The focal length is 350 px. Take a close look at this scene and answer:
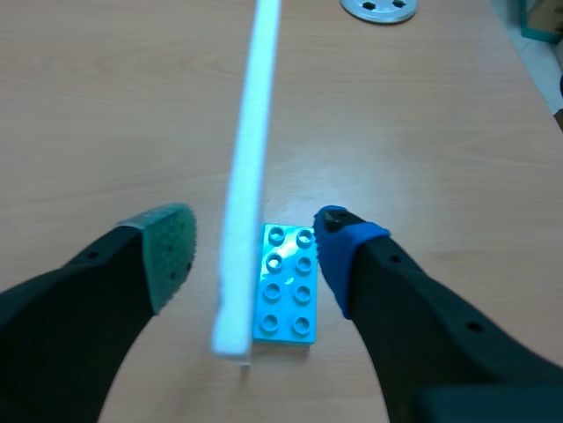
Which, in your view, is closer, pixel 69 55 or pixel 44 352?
pixel 44 352

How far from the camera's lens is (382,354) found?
75 millimetres

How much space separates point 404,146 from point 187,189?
0.163 meters

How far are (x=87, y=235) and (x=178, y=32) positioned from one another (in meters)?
0.200

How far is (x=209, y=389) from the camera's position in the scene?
0.594 feet

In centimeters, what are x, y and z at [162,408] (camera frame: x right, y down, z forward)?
(-6.5, 10.3, 17.6)

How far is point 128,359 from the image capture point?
18.5 cm

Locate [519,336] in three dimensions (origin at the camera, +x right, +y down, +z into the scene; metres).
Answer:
(0.139, 0.075, 0.203)

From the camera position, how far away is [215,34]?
307 millimetres

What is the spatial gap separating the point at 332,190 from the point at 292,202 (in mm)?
29

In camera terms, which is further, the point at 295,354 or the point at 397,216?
the point at 397,216

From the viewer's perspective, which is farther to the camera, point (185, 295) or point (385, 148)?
point (385, 148)

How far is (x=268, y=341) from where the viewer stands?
175 millimetres

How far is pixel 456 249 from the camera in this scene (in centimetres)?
22.5

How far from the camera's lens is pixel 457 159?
258mm

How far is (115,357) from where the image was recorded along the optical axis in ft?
0.243

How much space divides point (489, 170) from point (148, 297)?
258mm
